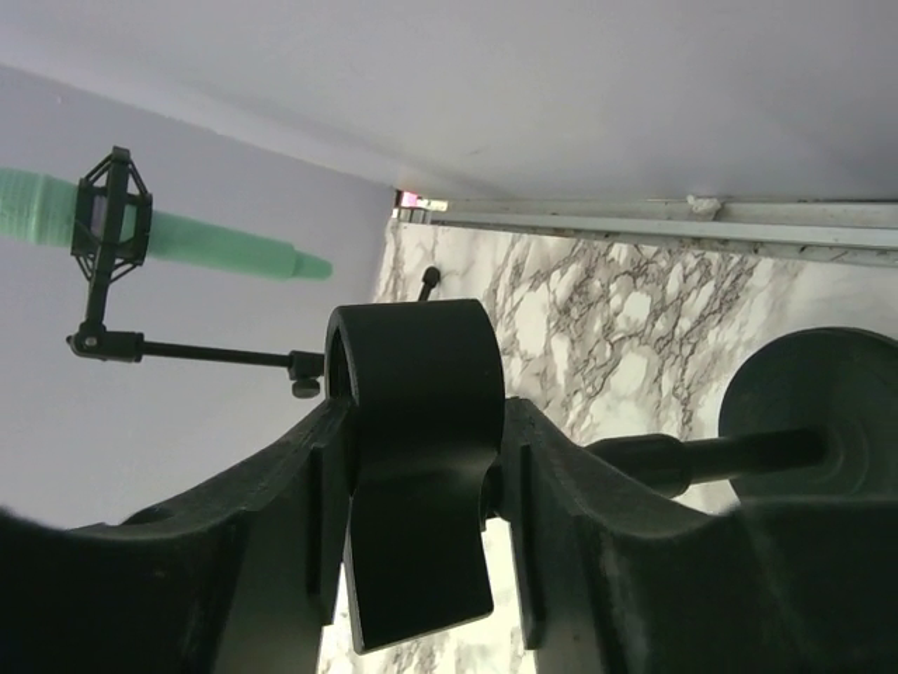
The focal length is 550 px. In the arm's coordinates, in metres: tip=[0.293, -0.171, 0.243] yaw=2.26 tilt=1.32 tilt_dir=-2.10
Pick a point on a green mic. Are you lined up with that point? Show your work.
Green mic: at (38, 202)
Where the gripper would land, going straight down: (802, 445)
Error right in the picture ≈ -0.265 m
Error up in the picture ≈ 0.152 m
Picture right, in the arm's axes = (cos(yaw), sin(yaw)) = (cos(2.26), sin(2.26)) = (-0.636, 0.772)
Picture up, in the arm's axes = (-sin(yaw), cos(yaw)) = (-0.772, -0.636)
Move = error right × picture right + error up × picture up = -0.265 × (-0.636, 0.772) + 0.152 × (-0.772, -0.636) = (0.051, -0.301) m
Goal = tip + move = (0.293, -0.171) + (0.051, -0.301) = (0.344, -0.472) m
Length of the move = √(0.051² + (-0.301)²) = 0.305 m
Lined up (within 0.02 m)? 0.305 ≥ 0.02, so no
